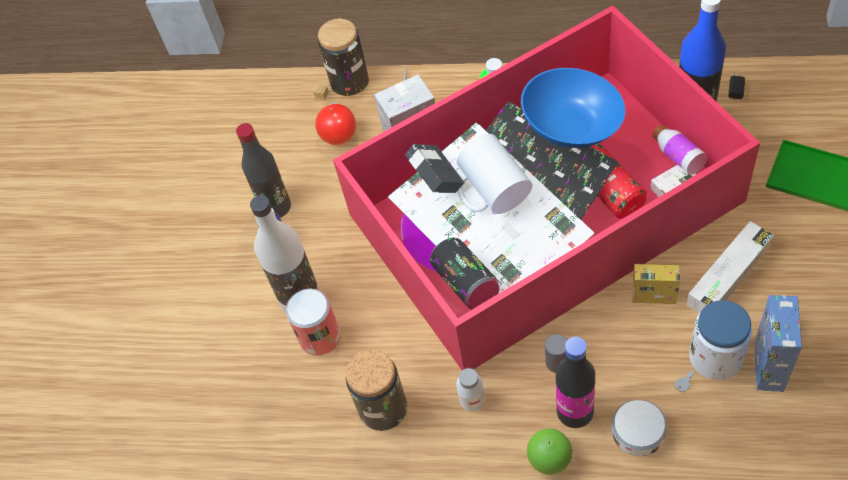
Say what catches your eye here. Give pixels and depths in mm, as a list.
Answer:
- jar [343, 57]: 2033 mm

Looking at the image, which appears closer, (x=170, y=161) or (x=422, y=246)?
(x=422, y=246)

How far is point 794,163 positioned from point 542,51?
50.1 cm

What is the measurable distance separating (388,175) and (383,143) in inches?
3.60

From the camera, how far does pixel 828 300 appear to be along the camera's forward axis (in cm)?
176.4

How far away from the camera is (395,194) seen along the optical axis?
185.6 centimetres

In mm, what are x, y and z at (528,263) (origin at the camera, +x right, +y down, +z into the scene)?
(176, 40, 1780)

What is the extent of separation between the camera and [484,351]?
5.722 feet

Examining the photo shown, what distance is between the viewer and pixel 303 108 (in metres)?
2.13

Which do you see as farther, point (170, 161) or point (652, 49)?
point (170, 161)

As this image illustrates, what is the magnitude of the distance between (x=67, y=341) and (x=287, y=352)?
40.9cm

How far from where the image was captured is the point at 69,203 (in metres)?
2.07

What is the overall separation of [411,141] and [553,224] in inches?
11.89

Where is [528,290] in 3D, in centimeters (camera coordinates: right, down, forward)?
(16.6, 8.0, 167.2)

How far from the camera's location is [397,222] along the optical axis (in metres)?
1.95

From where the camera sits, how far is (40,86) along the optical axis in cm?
224.9

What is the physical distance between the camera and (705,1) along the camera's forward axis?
175.5 cm
